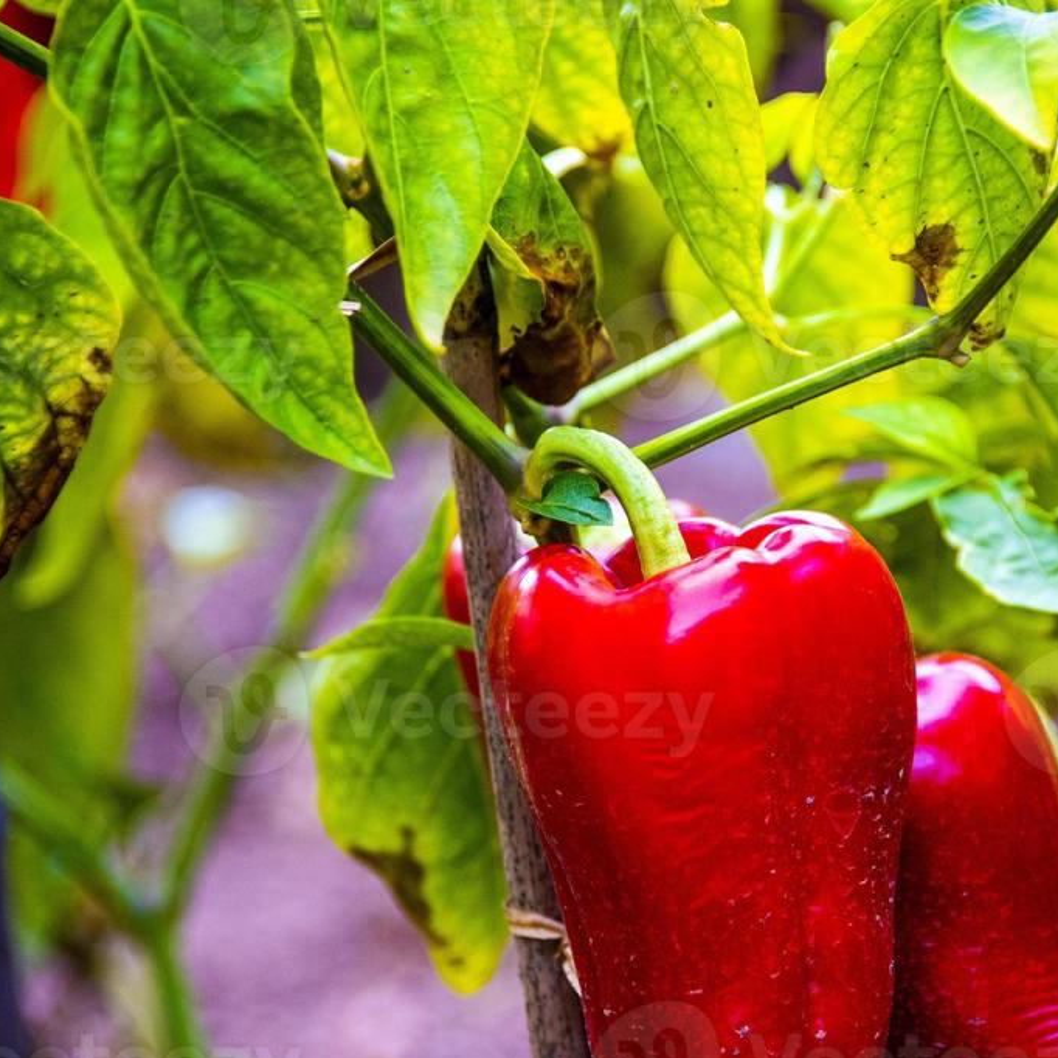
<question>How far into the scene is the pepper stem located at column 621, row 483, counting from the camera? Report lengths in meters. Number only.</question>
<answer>0.431</answer>
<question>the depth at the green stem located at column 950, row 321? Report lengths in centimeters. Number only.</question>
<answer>43.3</answer>
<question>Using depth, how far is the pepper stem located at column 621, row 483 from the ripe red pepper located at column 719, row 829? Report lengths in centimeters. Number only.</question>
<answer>5.6</answer>
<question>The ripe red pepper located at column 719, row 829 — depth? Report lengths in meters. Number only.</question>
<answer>0.431</answer>
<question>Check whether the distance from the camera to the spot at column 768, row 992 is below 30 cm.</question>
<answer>nope</answer>
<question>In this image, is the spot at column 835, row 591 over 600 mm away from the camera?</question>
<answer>nope</answer>
